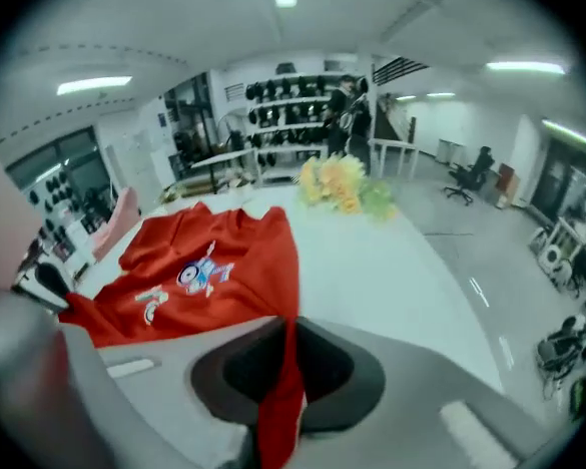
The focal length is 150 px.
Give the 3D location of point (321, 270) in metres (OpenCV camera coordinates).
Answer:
(0.038, 0.047, 0.196)

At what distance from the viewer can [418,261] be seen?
18.4cm

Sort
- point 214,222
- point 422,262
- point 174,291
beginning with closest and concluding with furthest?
point 174,291 < point 422,262 < point 214,222

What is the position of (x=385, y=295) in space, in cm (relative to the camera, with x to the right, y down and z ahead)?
(10.9, 7.0, 15.5)

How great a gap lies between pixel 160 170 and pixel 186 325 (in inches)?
193.41

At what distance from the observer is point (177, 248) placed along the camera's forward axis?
8.08 inches

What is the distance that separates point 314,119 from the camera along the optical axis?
229.2 cm

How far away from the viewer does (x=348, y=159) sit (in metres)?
0.319

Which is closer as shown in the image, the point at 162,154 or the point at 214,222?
the point at 214,222

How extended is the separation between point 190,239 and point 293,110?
2841mm

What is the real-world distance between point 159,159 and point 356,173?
4.993m

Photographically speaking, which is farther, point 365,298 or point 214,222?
point 214,222

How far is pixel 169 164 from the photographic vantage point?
11.274 feet

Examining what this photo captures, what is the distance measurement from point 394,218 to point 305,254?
19.6cm

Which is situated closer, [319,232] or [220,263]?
[220,263]

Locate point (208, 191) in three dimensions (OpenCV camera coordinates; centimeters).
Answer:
(-182.5, -94.7, 300.3)

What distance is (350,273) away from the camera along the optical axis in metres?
0.187

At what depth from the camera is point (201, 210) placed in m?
0.310

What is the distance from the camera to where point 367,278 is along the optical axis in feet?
0.581

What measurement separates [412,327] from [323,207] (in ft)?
0.849

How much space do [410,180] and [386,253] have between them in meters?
3.637

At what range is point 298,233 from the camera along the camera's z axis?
0.261m

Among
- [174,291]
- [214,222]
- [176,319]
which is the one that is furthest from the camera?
[214,222]
